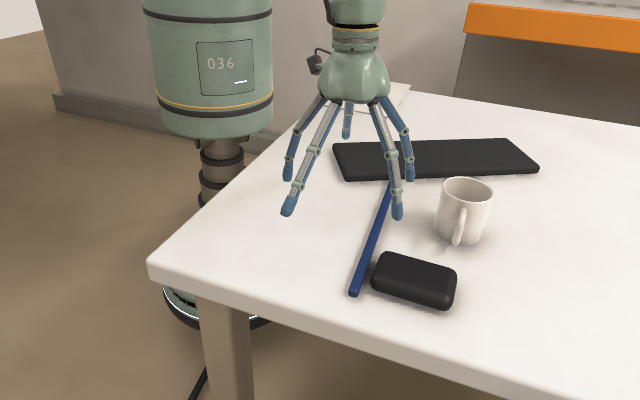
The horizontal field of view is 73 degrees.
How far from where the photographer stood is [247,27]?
942mm

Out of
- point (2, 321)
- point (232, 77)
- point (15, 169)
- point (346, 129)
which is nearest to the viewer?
point (346, 129)

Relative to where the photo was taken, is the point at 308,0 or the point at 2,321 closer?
the point at 2,321

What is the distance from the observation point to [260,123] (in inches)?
42.88

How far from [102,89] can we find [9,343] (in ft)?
6.349

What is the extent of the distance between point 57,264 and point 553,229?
69.62 inches

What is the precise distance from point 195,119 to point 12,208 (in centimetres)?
155.9

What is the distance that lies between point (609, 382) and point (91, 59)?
3103 mm

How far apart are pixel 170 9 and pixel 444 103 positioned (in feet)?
2.640

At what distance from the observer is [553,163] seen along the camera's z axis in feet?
3.295

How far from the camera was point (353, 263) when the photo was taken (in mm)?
683

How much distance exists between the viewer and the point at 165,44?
940 mm

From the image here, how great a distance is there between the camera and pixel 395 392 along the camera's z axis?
4.375ft

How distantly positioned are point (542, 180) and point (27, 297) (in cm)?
172.9

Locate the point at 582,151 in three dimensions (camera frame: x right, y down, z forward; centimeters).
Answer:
(64.6, -11.9, 106.6)

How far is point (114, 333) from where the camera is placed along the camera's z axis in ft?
4.822

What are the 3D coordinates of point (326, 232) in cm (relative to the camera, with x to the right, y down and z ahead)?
(1.1, 5.6, 74.7)

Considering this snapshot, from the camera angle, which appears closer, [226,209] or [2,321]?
[226,209]

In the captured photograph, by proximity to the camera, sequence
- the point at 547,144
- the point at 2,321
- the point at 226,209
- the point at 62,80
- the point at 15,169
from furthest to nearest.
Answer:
the point at 62,80
the point at 15,169
the point at 2,321
the point at 547,144
the point at 226,209

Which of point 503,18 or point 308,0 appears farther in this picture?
point 308,0

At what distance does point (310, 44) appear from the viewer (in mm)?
2218

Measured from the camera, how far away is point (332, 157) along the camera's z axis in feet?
3.215

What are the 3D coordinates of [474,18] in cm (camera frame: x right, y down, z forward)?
(48.7, -57.3, 136.6)
